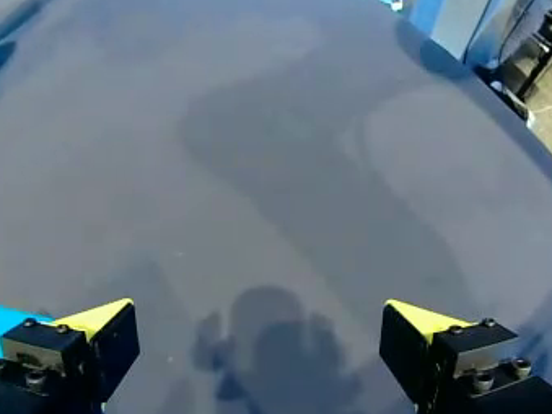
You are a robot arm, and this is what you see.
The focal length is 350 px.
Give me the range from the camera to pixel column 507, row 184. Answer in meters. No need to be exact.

0.36 meters

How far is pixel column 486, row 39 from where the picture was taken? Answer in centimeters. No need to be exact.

70 centimeters

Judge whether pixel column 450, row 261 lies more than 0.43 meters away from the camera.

Nope

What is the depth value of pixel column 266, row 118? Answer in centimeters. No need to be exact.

40 centimeters

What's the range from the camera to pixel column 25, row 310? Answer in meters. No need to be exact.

0.31 meters

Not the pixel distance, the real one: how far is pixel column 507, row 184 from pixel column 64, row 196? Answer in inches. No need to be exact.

22 inches

